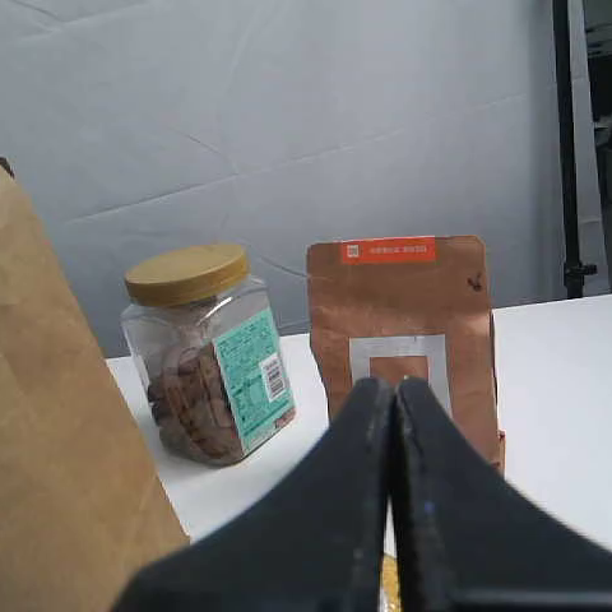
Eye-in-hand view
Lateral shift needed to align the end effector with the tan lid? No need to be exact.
Left: 0.15m

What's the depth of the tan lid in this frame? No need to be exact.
0.49m

